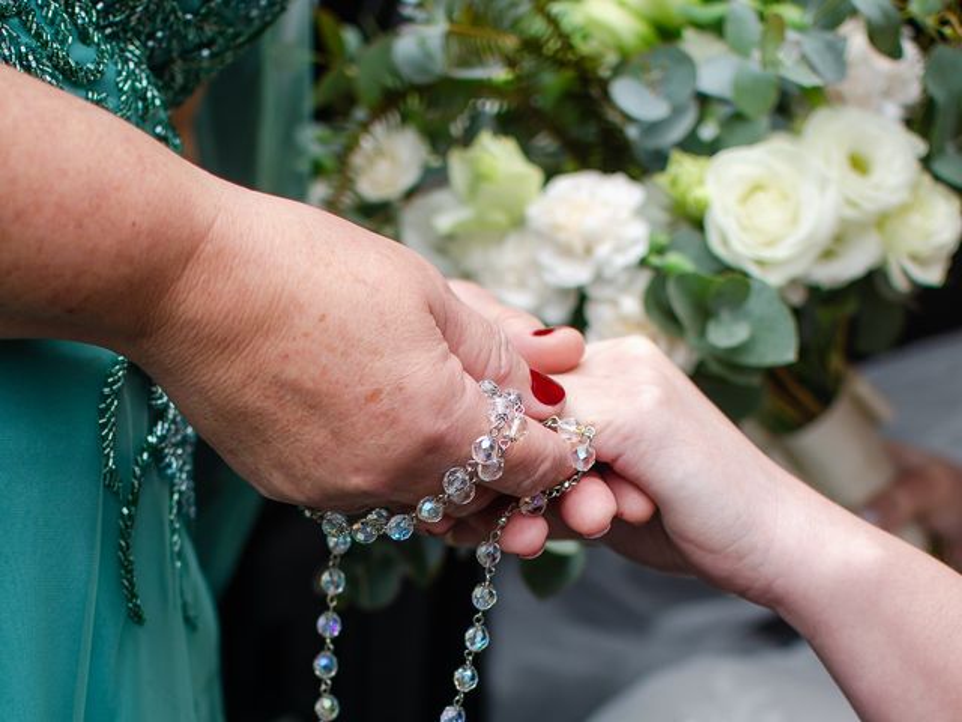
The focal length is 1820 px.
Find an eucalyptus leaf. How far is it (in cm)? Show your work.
Pixel: (765, 330)
Endpoints: (761, 367), (770, 286)
Apparent span = √((770 - 761)² + (367 - 286)²) = 81 px
Actual span ≈ 4.0 cm
Distance = focal length × actual span / apparent span = 1820 × 4.0 / 81 = 89.9 cm
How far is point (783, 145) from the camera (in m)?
0.922
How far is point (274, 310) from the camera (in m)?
0.653
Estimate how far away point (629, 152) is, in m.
0.997
